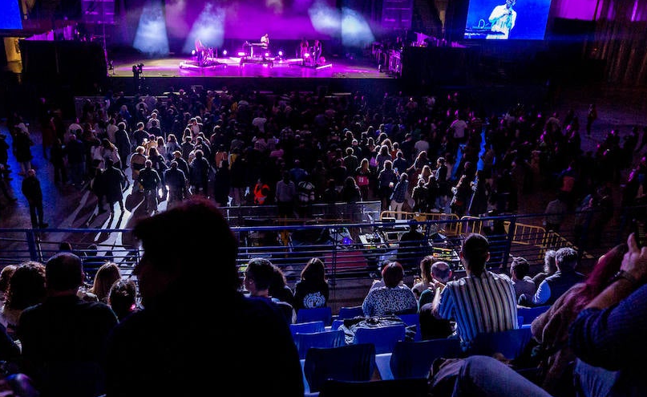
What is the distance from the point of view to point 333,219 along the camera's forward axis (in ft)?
28.0

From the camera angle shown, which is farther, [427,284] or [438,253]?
[438,253]

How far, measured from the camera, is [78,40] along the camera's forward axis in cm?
1828

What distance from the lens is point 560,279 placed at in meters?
4.92

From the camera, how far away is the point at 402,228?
7515 mm

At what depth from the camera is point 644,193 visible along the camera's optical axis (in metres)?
9.43

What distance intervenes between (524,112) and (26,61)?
18.5 meters

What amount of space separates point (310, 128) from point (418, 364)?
33.4ft

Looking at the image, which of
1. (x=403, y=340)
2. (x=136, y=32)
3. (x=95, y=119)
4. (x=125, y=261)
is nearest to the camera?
(x=403, y=340)

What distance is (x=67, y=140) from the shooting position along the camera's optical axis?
10718 mm

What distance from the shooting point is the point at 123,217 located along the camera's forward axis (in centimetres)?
927

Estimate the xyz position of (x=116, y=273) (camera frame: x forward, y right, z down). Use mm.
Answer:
(4126, -1795, 651)

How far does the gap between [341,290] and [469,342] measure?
326cm

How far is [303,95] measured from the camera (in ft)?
55.4

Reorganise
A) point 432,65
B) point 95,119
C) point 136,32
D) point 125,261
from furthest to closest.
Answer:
point 136,32, point 432,65, point 95,119, point 125,261

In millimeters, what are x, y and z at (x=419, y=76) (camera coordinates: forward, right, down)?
(19510, 3923, -4989)

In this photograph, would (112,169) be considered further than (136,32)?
No

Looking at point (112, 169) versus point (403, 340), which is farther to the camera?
point (112, 169)

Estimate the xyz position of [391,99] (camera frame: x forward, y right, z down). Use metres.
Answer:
(16.51, 2.35, -3.42)

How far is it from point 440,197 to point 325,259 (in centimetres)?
313

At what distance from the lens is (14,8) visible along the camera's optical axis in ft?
43.3

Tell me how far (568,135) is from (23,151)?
42.4ft

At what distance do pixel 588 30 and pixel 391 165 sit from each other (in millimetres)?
20006
